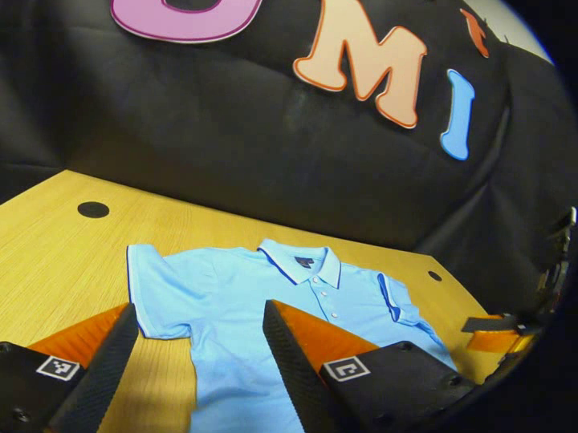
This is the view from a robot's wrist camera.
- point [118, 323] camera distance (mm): 100
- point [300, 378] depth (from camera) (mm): 88
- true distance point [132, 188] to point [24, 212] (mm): 230
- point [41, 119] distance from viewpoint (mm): 288
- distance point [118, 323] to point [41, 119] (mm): 512
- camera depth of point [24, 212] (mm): 217
